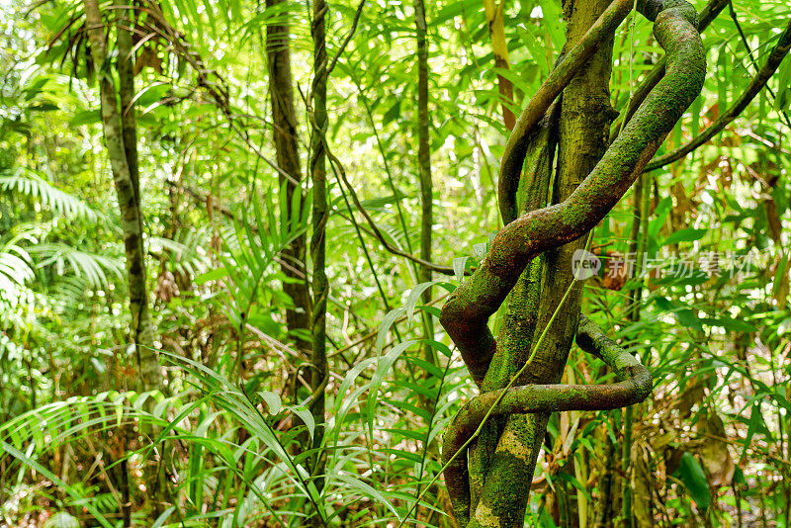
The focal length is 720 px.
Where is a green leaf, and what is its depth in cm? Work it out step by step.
Location: (366, 490)
Endpoints: (335, 474), (400, 517)
Apparent size = sqrt((400 - 335)^2 + (517 - 474)^2) = 78 px
True size: about 16.0 cm
Depth = focal length * true size / apparent size = 720 * 16.0 / 78 = 147.7 cm
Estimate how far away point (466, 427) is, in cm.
111.7
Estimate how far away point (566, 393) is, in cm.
103.5
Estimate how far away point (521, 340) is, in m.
1.109
